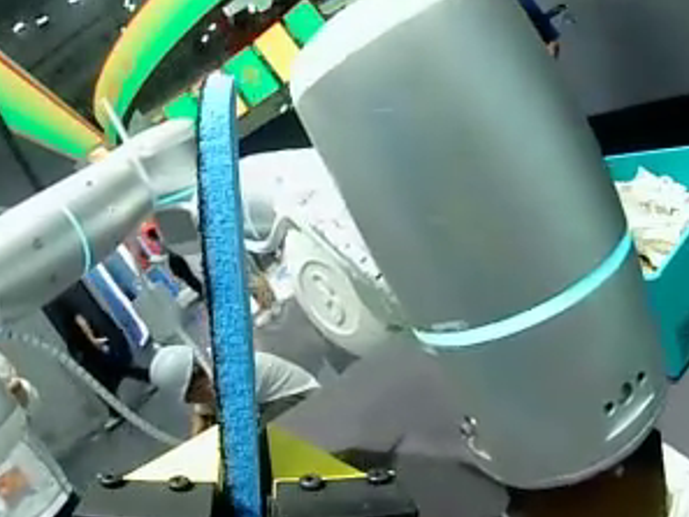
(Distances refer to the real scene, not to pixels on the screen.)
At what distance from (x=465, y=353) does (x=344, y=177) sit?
0.073m

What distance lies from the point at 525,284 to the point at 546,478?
81 mm

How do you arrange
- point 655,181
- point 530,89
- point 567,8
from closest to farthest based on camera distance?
point 530,89, point 655,181, point 567,8

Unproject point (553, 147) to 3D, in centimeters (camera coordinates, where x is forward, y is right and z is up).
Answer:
(13.8, 6.5, 3.3)

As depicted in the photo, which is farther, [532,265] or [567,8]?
[567,8]

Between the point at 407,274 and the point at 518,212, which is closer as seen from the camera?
the point at 518,212

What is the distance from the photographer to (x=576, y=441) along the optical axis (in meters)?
0.154

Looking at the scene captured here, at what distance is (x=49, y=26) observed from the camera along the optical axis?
18.216 feet

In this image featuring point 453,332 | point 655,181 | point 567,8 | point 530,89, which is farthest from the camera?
point 567,8

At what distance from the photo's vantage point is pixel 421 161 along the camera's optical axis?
0.144 m

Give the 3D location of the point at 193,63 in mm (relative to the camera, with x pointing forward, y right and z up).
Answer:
(7022, -2273, 3082)

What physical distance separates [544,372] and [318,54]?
0.127 metres

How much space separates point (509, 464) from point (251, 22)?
8214 millimetres

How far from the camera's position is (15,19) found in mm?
5024

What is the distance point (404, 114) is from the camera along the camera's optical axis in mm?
140

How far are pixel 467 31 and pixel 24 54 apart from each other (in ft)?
25.399

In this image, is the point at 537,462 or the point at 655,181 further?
the point at 655,181

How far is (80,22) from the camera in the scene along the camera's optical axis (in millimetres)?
5886

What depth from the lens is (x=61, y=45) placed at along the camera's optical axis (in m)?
5.989

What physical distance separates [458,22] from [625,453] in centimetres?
16.1

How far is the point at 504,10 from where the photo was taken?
5.47 inches

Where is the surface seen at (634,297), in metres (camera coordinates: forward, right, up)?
(0.150, 0.102, -0.014)

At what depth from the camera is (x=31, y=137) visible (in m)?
6.644
